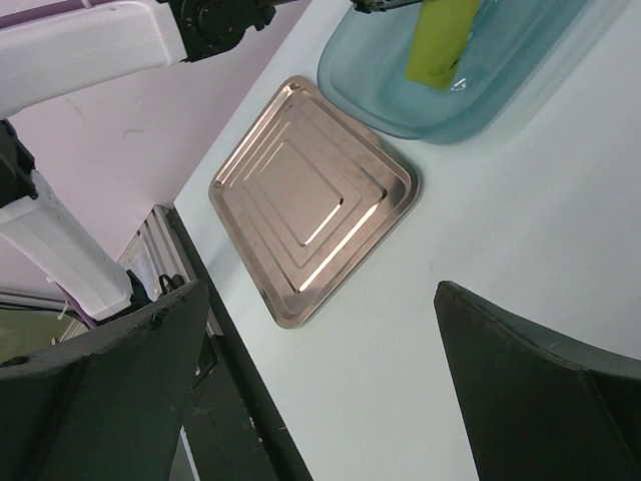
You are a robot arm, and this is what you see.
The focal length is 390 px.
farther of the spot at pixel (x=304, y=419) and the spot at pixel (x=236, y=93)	spot at pixel (x=236, y=93)
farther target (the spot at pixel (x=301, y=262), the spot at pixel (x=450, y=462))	spot at pixel (x=301, y=262)
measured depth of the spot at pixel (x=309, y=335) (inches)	19
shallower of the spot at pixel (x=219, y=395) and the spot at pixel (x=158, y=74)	spot at pixel (x=219, y=395)
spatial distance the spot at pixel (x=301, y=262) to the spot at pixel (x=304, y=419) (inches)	8
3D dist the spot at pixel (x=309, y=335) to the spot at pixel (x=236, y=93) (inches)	20
